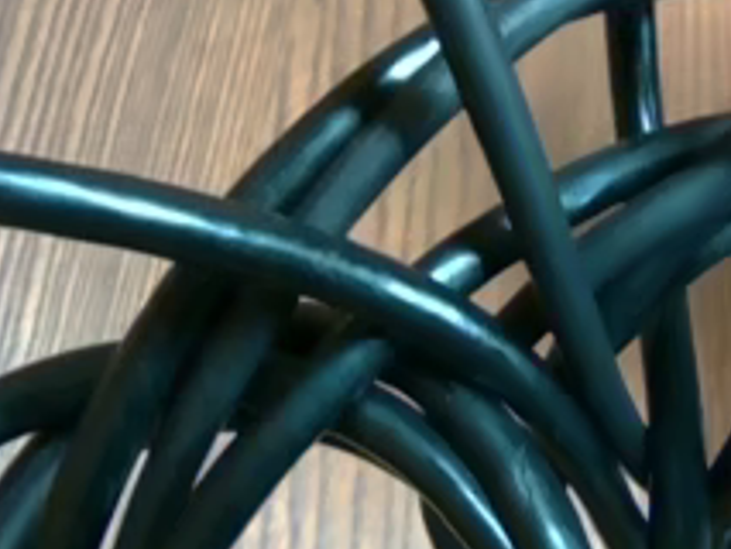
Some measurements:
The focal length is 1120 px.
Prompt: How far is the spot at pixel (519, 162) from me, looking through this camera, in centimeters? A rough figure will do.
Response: around 9 centimeters

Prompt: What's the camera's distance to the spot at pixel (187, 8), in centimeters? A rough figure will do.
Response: around 40 centimeters

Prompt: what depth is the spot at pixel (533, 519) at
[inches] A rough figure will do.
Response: around 3 inches

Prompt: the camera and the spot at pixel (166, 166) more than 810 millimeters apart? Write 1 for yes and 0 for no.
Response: 0

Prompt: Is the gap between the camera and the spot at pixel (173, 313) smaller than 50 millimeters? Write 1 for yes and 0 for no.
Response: 0

